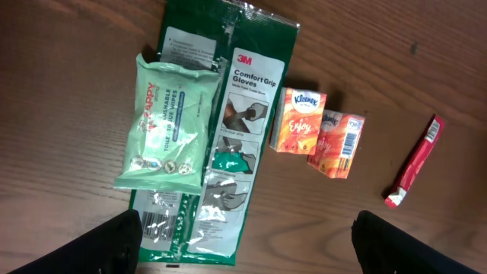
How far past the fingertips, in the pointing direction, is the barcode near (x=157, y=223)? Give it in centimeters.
Close to 13.3 centimeters.
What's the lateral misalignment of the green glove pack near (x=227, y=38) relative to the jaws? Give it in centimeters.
Close to 1.9 centimeters to the left.
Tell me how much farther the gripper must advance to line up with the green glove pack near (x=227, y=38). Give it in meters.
I'd say 0.202 meters.
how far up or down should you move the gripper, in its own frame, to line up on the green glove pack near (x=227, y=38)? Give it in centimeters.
It's 5.2 centimeters up in the gripper's frame.
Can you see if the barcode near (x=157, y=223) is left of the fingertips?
Yes
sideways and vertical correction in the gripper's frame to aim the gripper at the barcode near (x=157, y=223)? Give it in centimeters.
It's 9.7 centimeters to the left and 13.4 centimeters down.
